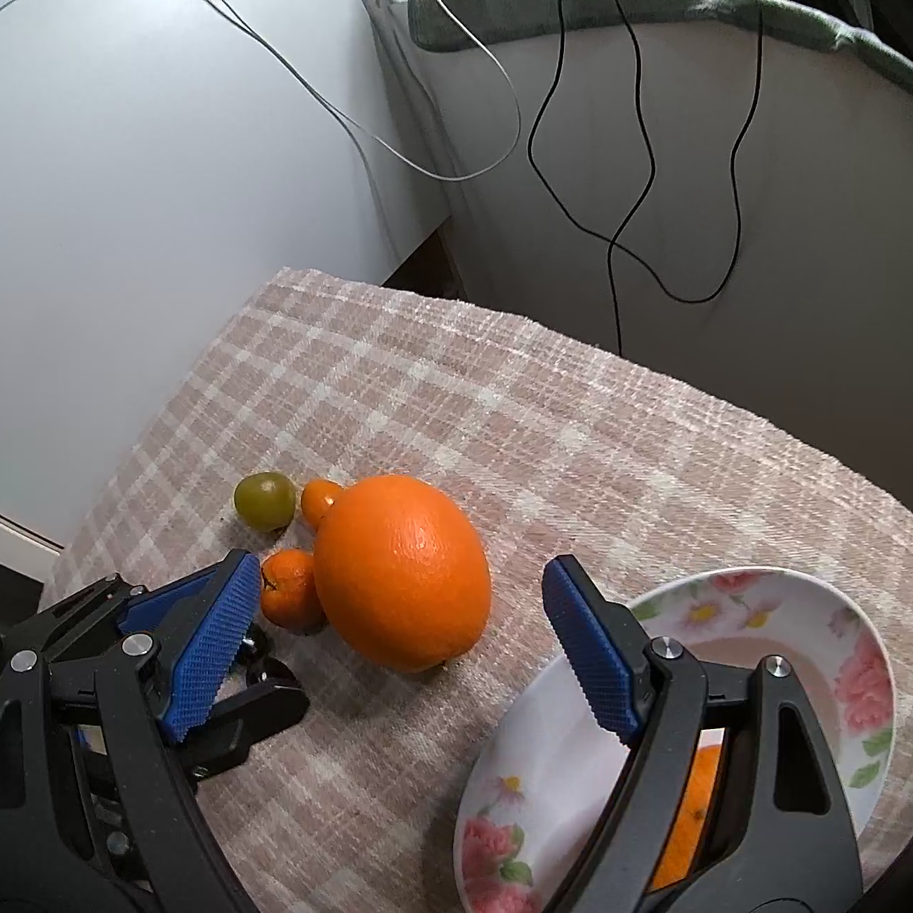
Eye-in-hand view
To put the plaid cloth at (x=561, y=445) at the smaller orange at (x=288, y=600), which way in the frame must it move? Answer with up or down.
down
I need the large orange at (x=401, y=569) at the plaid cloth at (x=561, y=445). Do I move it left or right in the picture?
right
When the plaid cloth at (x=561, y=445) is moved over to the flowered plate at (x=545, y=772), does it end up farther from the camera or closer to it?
closer
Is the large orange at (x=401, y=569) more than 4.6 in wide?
no
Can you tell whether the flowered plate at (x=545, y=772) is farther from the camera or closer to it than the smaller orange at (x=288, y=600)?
closer
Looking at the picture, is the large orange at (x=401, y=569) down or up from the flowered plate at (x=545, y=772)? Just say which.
up
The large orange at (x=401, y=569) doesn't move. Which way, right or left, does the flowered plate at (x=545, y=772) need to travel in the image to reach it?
left
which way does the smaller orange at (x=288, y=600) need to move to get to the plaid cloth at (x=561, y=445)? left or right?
right
